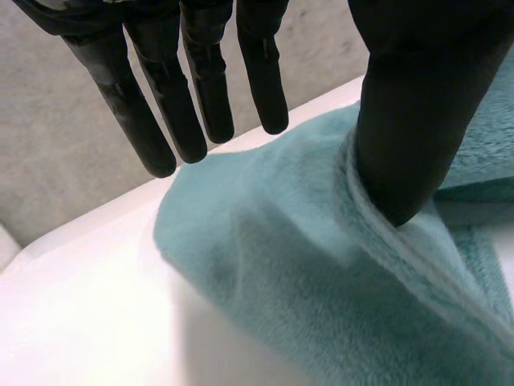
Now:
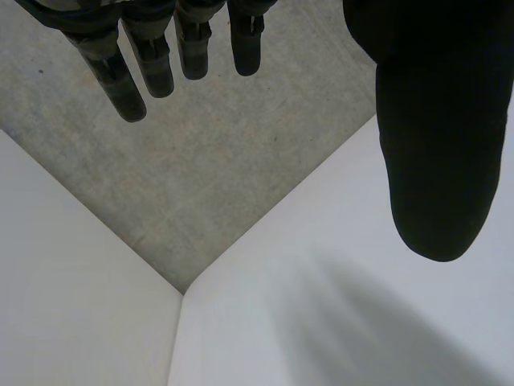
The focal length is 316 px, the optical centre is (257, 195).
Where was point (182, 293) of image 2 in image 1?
[24, 248]
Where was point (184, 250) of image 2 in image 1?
[37, 202]
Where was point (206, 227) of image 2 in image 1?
[68, 185]
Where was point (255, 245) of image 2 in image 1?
[110, 214]
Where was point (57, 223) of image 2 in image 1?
out of view
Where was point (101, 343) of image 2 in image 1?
out of view
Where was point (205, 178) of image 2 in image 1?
[79, 133]
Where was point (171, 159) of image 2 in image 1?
[43, 102]
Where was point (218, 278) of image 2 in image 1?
[61, 238]
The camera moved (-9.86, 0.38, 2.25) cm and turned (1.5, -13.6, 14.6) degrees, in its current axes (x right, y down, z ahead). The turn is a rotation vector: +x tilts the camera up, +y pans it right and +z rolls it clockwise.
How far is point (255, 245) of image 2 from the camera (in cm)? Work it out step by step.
In image 1: (110, 214)
Lens distortion: small
With the camera's turn undone = (110, 214) rotated by (-1.5, 13.6, -14.6) degrees = (202, 245)
Disparity in x = 202 - 255 = -53 px
Pixels from centre = 202 - 257 = -55 px
Depth = (focal length * move right - pixels from centre * move ahead) / disparity = (316 * (-9.86) - (-55) * 2.25) / (-53) = (-3115.76 - (-123.75)) / (-53) = -2992.01 / (-53) = 56.5 cm
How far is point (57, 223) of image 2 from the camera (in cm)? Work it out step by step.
In image 1: out of view, so can't triangulate
Estimated depth ≈ 48.1 cm
